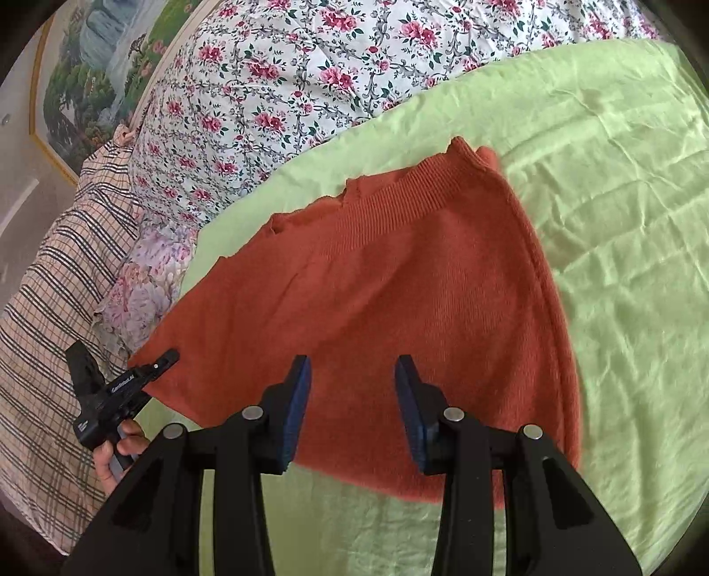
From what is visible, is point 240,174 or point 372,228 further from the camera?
point 240,174

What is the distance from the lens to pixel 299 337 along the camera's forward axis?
0.234 m

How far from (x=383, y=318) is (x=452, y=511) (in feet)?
0.486

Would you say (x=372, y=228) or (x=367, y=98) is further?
(x=367, y=98)

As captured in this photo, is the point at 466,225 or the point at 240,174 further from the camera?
the point at 240,174

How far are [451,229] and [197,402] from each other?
1.008ft

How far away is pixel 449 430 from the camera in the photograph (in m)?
0.071

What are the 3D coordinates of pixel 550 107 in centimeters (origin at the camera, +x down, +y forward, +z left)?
(-19.0, 17.3, -20.6)

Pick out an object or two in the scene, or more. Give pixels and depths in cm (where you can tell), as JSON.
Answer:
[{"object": "orange knitted garment", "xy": [399, 288], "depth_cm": 19.3}, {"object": "green sheet", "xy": [597, 177]}, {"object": "floral quilt", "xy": [309, 66], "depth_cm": 29.6}, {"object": "plaid cloth", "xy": [44, 310]}, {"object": "pale flowered pillow", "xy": [137, 284], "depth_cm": 57.9}]

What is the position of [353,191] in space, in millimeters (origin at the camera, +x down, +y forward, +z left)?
(-113, 294, -3)

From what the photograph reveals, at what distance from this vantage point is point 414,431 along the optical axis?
79mm

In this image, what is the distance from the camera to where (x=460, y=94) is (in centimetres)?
25.5

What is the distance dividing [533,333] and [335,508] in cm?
15.8

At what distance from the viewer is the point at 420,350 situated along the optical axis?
15.0cm

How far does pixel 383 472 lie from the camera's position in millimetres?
127

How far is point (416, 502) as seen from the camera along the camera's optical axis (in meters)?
0.109

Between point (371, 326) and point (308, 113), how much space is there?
371 mm

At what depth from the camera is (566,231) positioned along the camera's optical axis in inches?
5.27
